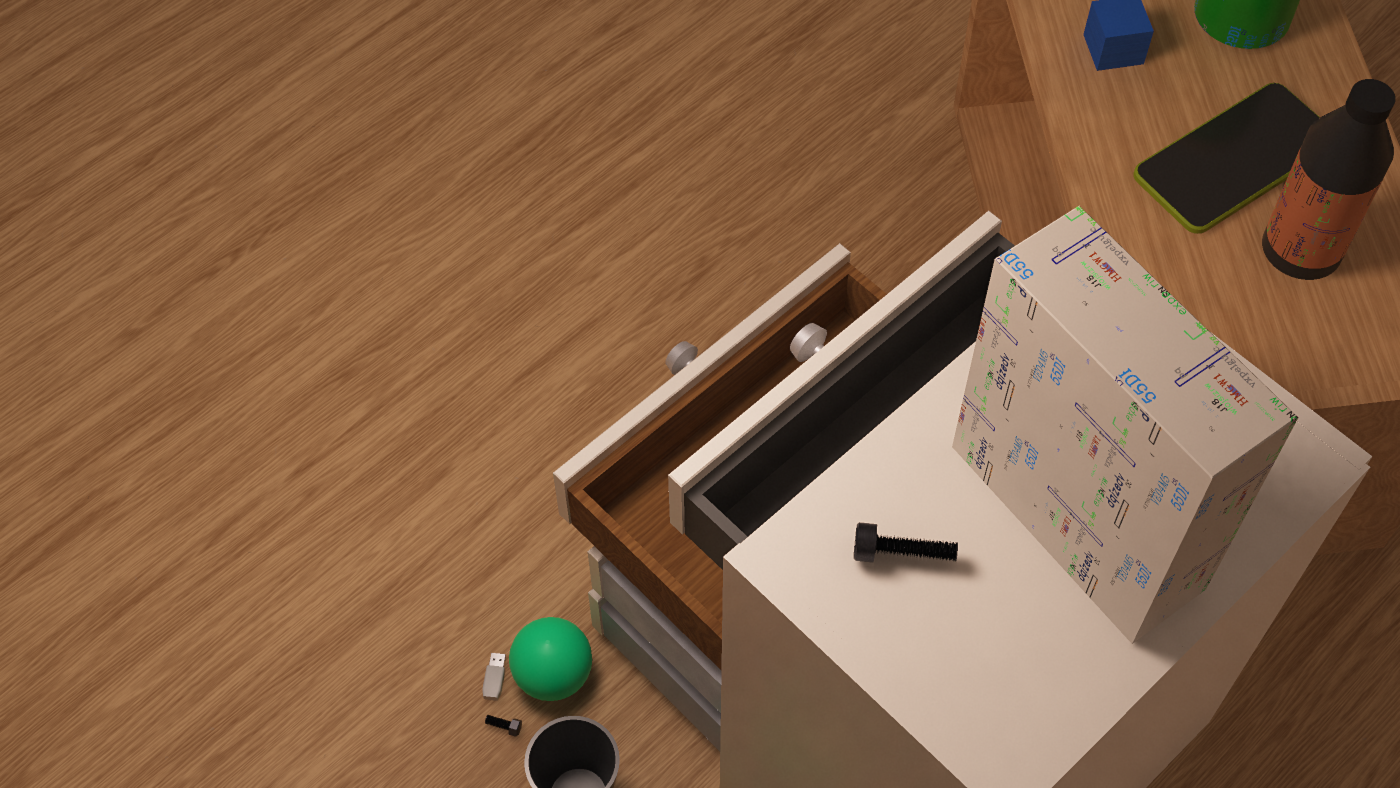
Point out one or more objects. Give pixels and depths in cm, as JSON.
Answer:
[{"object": "bottle", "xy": [1331, 184], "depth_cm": 131.0}, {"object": "ball", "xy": [550, 658], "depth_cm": 145.6}]

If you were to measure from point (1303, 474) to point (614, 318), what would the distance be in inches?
28.85

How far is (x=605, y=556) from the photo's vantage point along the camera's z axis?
1375mm

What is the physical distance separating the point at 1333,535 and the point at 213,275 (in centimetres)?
102.1

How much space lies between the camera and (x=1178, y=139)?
57.70 inches

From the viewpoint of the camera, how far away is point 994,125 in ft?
5.882

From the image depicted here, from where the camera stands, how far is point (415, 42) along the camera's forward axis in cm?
187.1

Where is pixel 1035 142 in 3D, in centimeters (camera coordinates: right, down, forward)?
(32.2, -24.1, 178.2)

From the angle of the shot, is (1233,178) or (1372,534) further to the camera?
(1372,534)

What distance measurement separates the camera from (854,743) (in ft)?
3.703

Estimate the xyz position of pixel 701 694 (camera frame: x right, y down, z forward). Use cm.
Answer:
(0.1, 23.2, 143.6)

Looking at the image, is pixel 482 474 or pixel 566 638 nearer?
pixel 566 638

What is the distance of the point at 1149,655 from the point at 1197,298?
0.414 meters

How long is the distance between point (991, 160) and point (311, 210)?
0.649m

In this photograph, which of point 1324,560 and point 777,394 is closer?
point 777,394

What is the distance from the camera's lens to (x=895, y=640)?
1073 millimetres

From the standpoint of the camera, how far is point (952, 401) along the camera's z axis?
1.156 metres

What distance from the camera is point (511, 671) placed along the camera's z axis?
1.479m
